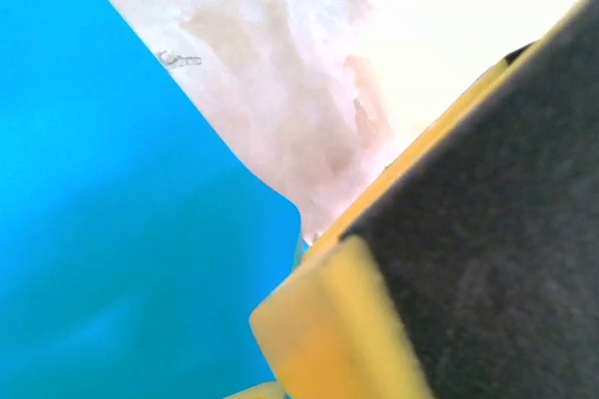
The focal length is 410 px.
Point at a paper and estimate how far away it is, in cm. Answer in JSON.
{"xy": [317, 88], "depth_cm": 15.0}
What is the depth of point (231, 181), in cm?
12.3
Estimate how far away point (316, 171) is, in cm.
14.4
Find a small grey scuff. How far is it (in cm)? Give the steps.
Position in the image: (172, 61)
Endpoints: (157, 57), (196, 65)
Size in pixels = sqrt((196 - 157)^2 + (65 - 57)^2) = 40 px
Physical size: about 1.1 cm
Distance = focal length * physical size / size in pixels = 410 * 1.1 / 40 = 11.3 cm
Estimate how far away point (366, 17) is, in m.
0.17
